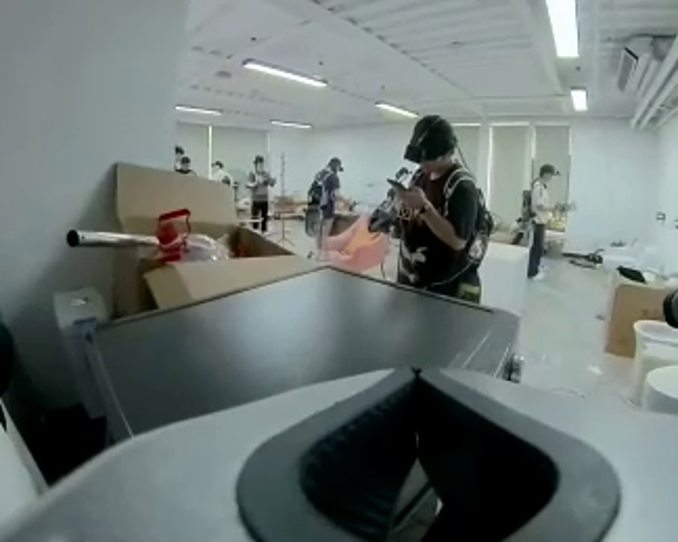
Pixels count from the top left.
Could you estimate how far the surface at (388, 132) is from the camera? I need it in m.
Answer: Roughly 4.43 metres.
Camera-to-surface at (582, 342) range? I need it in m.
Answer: Around 2.35 metres.
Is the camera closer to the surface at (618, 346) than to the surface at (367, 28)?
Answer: yep
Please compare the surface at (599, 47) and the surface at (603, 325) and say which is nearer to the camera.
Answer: the surface at (599, 47)
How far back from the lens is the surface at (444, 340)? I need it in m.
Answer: Looks like 0.50 metres.
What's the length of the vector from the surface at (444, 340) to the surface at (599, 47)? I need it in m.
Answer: Around 3.40 metres, point to point.
